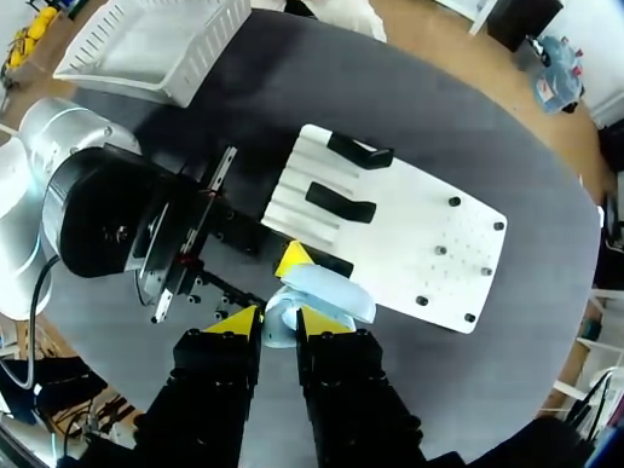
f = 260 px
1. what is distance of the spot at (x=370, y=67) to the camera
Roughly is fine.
29 cm
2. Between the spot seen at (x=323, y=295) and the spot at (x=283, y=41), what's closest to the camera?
The spot seen at (x=323, y=295)
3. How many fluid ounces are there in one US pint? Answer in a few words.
16 US fluid ounces
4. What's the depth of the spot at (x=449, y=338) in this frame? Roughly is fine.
27 cm
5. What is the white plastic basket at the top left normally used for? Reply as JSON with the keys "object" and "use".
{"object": "white plastic basket", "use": "holding and storing things"}
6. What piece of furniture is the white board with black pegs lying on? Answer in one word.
Table
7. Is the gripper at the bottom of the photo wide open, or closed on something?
It is closed on something, with a pale rounded object between its fingertips.
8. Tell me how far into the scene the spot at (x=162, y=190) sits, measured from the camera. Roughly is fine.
13 cm
